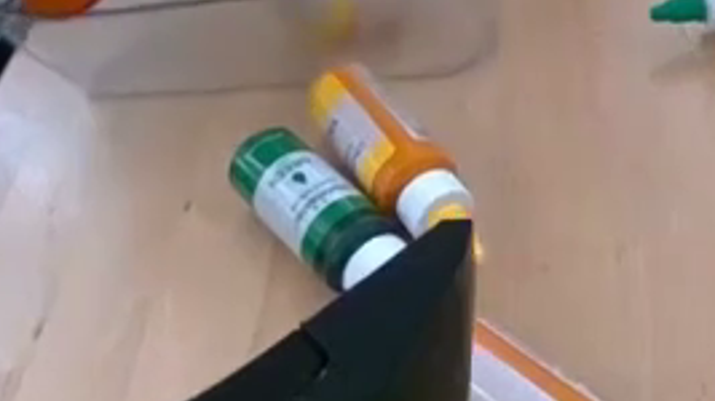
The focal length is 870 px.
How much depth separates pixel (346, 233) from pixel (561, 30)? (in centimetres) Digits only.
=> 7.7
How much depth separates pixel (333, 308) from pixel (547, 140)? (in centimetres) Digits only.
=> 28.9
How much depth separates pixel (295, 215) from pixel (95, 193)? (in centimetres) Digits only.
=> 8.9
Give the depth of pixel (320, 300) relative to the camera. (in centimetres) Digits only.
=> 35.6
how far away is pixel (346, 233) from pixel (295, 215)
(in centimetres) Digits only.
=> 2.6
